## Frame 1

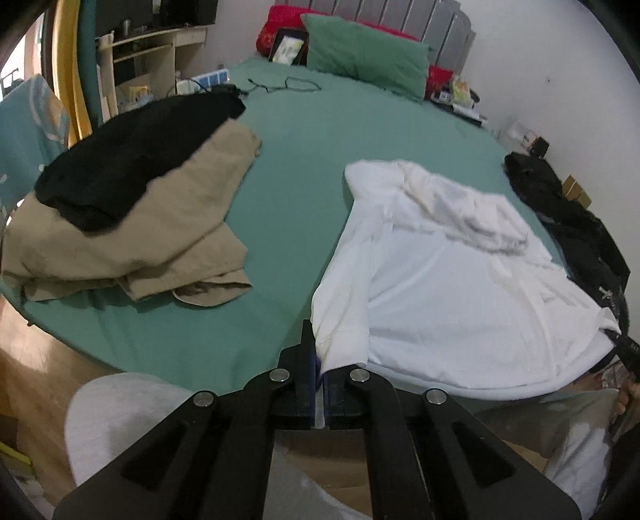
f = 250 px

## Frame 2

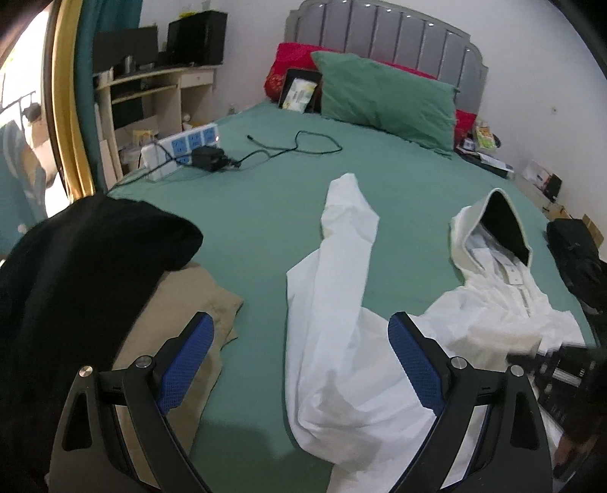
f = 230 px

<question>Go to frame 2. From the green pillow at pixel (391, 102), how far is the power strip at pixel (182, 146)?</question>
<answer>~832 mm</answer>
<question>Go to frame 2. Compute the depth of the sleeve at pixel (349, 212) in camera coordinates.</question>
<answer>I'd estimate 322 mm.</answer>
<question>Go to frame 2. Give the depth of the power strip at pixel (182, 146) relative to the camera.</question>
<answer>It's 393 mm away.</answer>
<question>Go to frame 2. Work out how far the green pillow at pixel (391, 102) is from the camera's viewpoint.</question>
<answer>Roughly 787 mm from the viewpoint.</answer>
